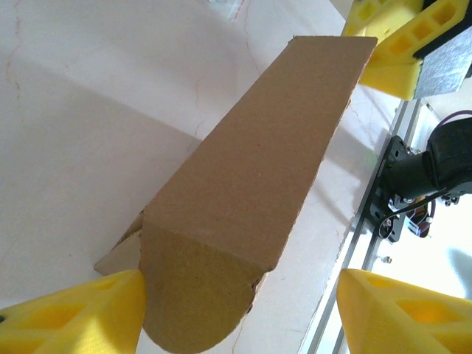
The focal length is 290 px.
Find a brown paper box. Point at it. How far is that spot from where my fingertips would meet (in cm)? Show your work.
Where the fingertips would meet: at (241, 284), depth ≈ 9.4 cm
Brown paper box: at (217, 225), depth ≈ 8.5 cm
Ahead = object depth - fingertip depth = 8.5 - 9.4 = -0.9 cm
Right of the fingertips ≈ -0.7 cm
Down from the fingertips ≈ -2.1 cm
Distance = √(ahead² + right² + down²) = √((-0.9)² + (-0.7)² + (-2.1)²) = 2.4 cm
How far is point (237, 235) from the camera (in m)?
0.083
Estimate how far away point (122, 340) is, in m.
0.077
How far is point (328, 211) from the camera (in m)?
0.370
